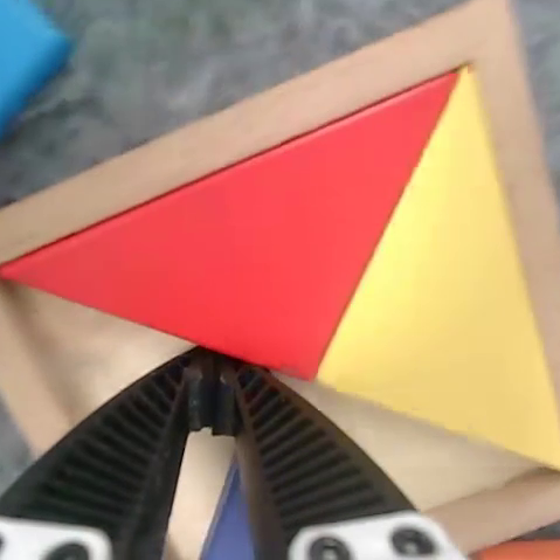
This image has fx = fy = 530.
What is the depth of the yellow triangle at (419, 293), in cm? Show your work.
Actual size ≈ 3.8 cm
Edge pixels: (346, 312), (521, 268)
Apparent size = √((521 - 346)² + (312 - 268)²) = 180 px
Depth = focal length · actual size / apparent size = 530 · 3.8 / 180 = 11.2 cm
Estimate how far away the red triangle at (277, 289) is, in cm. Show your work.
Actual size ≈ 4.7 cm
Edge pixels: (225, 168), (314, 374)
Apparent size = √((314 - 225)² + (374 - 168)²) = 224 px
Depth = focal length · actual size / apparent size = 530 · 4.7 / 224 = 11.1 cm
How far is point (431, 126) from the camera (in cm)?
10.1
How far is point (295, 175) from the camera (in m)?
0.102
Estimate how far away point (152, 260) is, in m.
0.104
